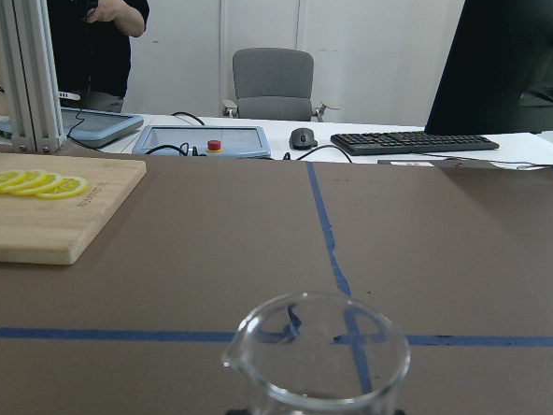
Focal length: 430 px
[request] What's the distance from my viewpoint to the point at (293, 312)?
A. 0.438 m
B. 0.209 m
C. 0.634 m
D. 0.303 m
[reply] D
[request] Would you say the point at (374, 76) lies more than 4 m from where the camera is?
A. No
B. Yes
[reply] A
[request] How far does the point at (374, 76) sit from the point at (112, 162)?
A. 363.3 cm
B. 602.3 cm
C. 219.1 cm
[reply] C
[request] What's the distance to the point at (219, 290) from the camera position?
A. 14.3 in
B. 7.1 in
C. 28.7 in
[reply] A
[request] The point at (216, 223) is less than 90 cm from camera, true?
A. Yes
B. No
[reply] A
